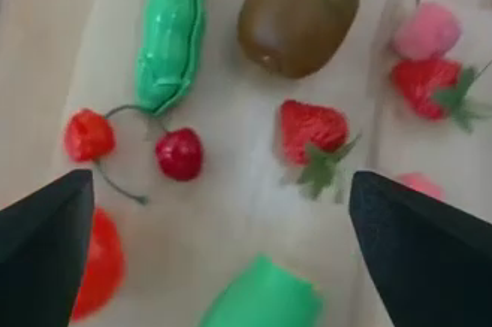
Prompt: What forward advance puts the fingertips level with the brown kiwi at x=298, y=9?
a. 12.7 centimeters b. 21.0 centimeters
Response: a. 12.7 centimeters

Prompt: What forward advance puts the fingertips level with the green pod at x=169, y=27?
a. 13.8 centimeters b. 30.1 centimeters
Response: a. 13.8 centimeters

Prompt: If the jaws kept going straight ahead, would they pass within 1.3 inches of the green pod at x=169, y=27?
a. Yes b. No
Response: a. Yes

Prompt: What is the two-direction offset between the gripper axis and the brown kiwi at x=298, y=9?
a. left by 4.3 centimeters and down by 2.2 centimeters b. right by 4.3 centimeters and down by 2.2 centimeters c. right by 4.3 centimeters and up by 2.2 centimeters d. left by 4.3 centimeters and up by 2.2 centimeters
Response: c. right by 4.3 centimeters and up by 2.2 centimeters

